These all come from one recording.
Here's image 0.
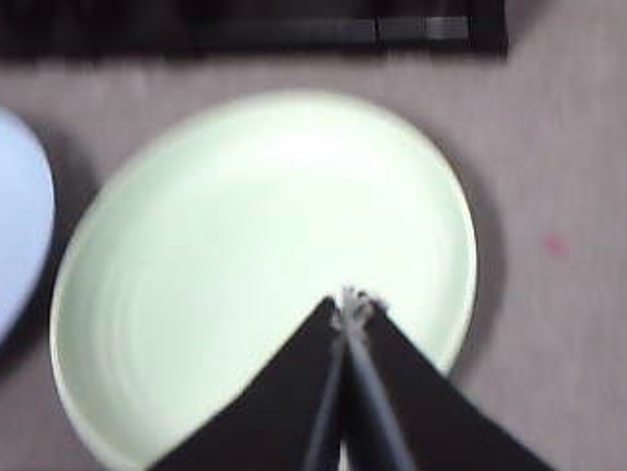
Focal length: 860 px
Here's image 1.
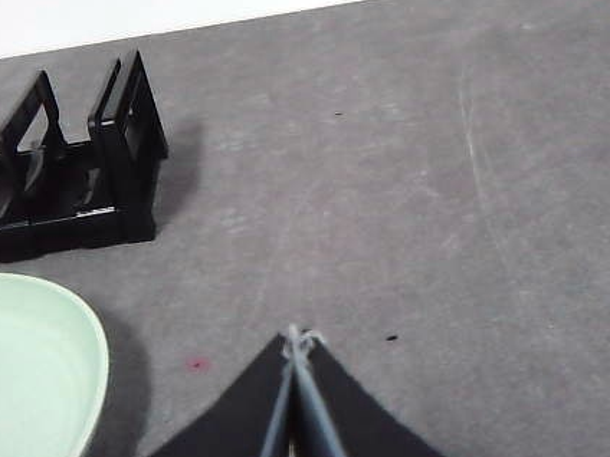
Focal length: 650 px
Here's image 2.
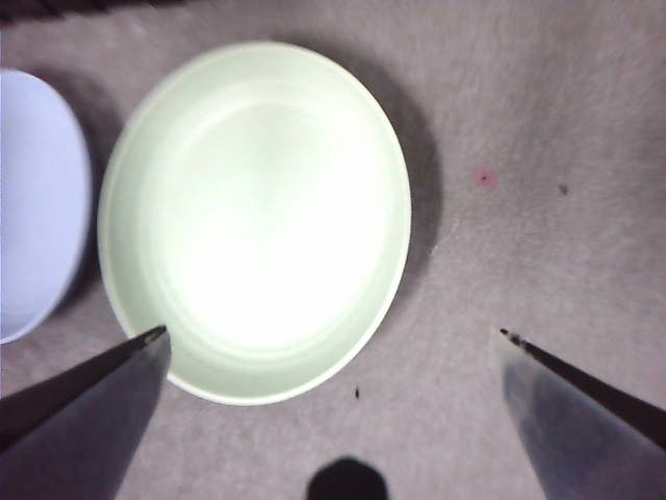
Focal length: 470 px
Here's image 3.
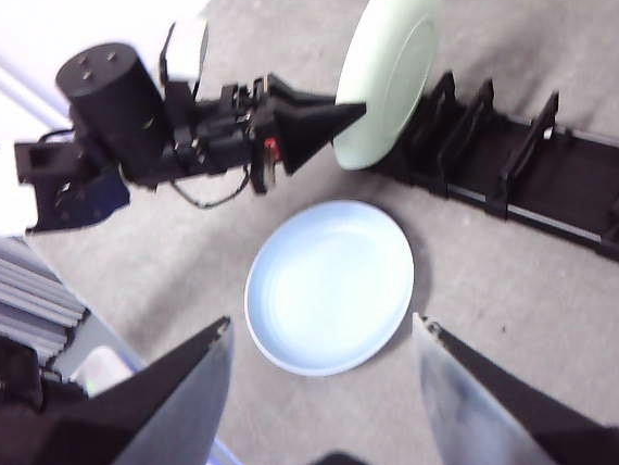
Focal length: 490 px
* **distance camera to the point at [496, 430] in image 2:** 9 inches
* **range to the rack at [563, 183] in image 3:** 19 inches
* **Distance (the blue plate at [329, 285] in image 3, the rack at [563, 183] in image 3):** 10 inches
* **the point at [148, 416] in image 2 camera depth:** 5 inches
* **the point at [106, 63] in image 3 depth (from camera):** 14 inches
